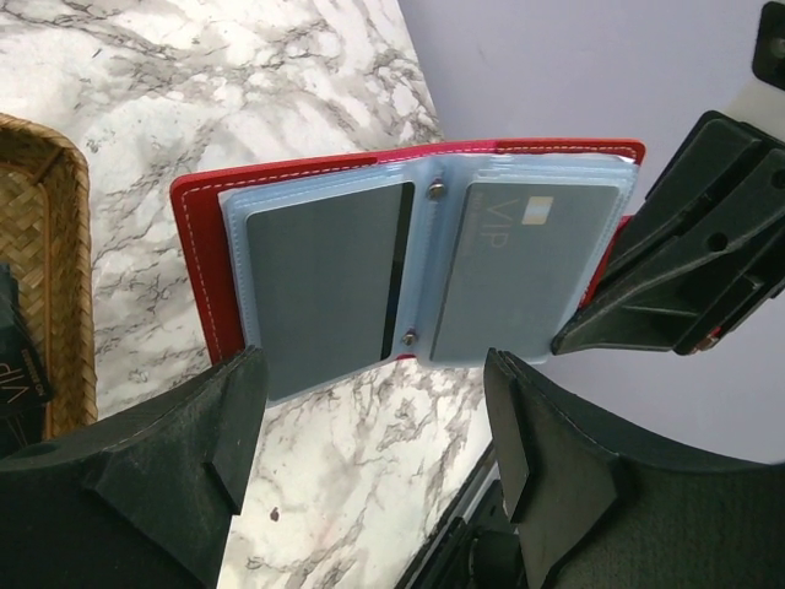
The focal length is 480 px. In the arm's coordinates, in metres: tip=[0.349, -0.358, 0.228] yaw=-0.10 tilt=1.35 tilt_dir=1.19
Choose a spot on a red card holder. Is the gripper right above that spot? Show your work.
Red card holder: pixel (194, 193)
Going straight down, the gripper lands at: (291, 376)
Gap right in the picture ≈ -0.060 m
Gap up in the picture ≈ 0.034 m
Picture right, in the arm's axes = (cos(yaw), sin(yaw)) = (cos(-0.10), sin(-0.10)) = (0.995, -0.100)
Picture up, in the arm's axes = (-sin(yaw), cos(yaw)) = (0.100, 0.995)
Move = gap right × picture right + gap up × picture up = -0.060 × (0.995, -0.100) + 0.034 × (0.100, 0.995) = (-0.056, 0.040) m
Target = tip + move = (0.349, -0.358) + (-0.056, 0.040) = (0.293, -0.318) m
Distance to move = √((-0.056)² + 0.040²) = 0.069 m
Lined up (within 0.02 m)? 0.069 ≥ 0.02, so no
